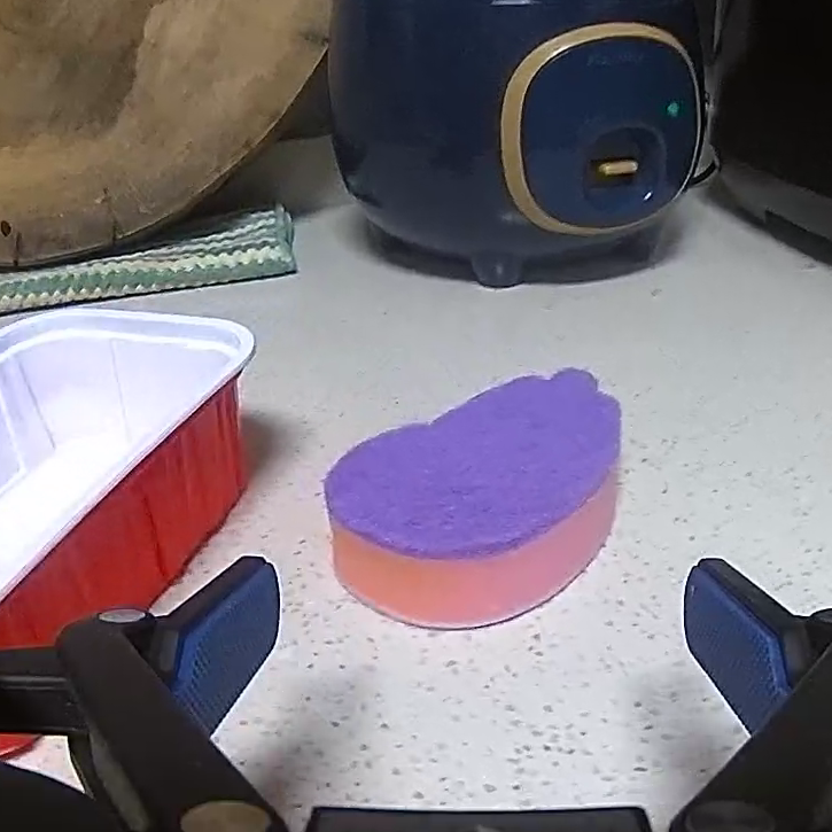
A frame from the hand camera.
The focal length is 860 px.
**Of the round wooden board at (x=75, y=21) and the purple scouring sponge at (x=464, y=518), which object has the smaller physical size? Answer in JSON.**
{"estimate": "purple scouring sponge"}

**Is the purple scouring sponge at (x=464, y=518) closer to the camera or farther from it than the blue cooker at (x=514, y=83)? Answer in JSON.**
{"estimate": "closer"}

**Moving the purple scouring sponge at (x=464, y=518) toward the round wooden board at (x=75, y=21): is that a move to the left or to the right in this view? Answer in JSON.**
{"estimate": "left"}

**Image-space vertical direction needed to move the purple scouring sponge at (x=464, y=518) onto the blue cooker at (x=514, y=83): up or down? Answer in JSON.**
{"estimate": "up"}

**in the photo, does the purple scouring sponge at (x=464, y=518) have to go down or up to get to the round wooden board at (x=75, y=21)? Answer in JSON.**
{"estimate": "up"}

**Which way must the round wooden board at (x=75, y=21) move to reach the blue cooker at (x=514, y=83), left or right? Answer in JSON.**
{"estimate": "right"}

